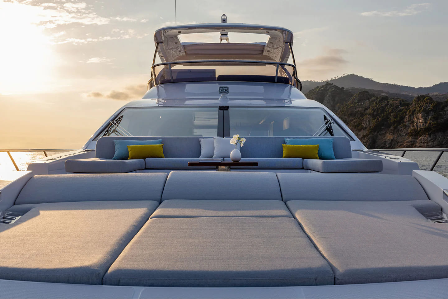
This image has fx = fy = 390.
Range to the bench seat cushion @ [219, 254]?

2.39 m.

